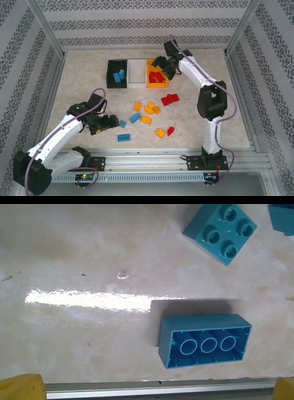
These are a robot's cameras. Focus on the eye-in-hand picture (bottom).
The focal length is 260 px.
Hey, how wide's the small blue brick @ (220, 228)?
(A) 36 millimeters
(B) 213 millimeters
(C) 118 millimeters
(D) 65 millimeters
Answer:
A
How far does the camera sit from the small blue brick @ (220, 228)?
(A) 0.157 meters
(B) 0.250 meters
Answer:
A
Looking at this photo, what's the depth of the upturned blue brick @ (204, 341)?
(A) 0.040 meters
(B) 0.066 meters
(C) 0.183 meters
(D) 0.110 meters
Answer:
C
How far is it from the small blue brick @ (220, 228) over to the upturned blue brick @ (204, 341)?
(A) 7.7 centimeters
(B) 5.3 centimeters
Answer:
A
